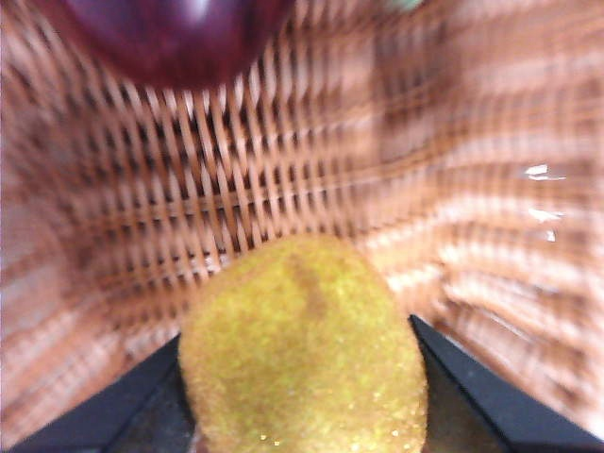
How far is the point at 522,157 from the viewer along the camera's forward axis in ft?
0.412

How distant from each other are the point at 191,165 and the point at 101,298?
6.1 cm

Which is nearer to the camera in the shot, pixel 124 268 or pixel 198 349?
pixel 198 349

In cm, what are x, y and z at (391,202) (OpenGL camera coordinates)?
(3.1, 0.9, -16.4)

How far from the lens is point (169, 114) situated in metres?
0.143

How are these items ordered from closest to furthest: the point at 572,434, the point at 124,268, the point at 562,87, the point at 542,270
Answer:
the point at 572,434, the point at 562,87, the point at 542,270, the point at 124,268

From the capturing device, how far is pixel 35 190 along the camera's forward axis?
0.137 m

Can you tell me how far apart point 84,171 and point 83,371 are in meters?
0.071

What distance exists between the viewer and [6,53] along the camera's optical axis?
12.7cm

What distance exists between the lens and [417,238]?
0.560ft

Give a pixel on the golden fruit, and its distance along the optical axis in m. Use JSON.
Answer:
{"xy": [302, 369], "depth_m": 0.085}

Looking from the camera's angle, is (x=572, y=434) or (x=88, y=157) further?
(x=88, y=157)

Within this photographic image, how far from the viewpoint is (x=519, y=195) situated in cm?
13.0

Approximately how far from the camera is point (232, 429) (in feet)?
0.276

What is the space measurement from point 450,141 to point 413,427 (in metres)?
0.095

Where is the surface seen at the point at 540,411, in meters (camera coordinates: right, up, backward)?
(0.040, -0.032, -0.075)

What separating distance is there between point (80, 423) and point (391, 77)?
0.434 feet

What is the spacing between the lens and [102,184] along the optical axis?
14.8cm
